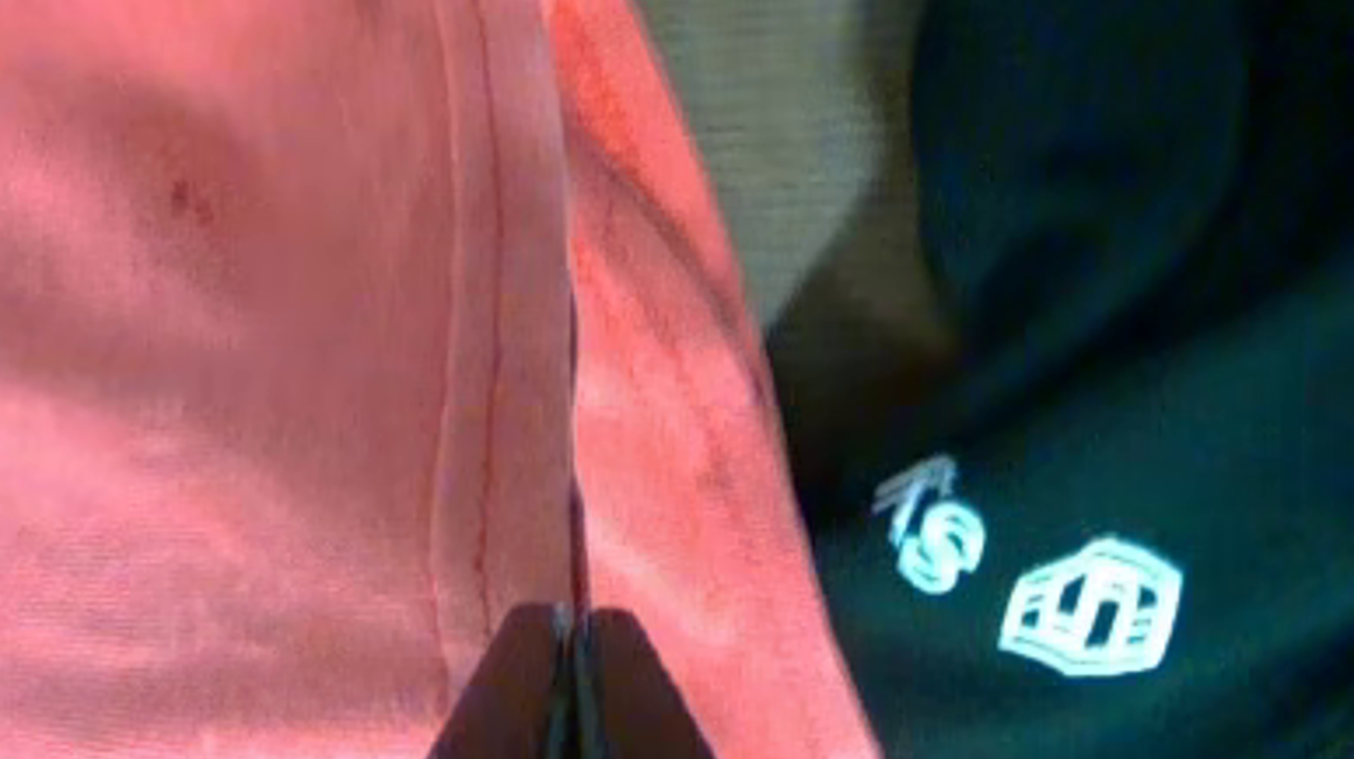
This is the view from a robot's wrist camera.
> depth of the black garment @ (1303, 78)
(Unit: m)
I'd say 0.143m.
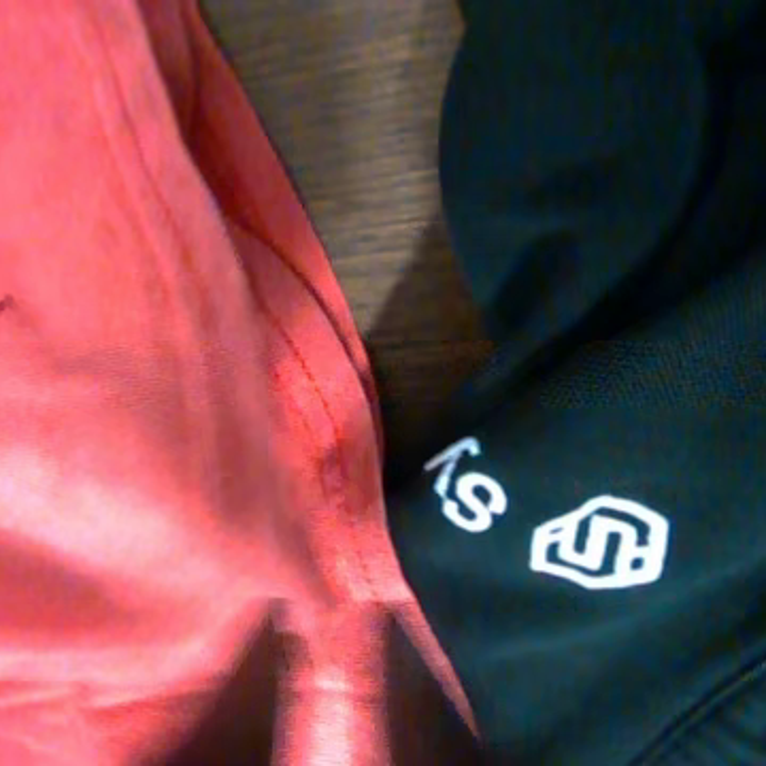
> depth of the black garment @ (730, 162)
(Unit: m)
I'd say 0.101m.
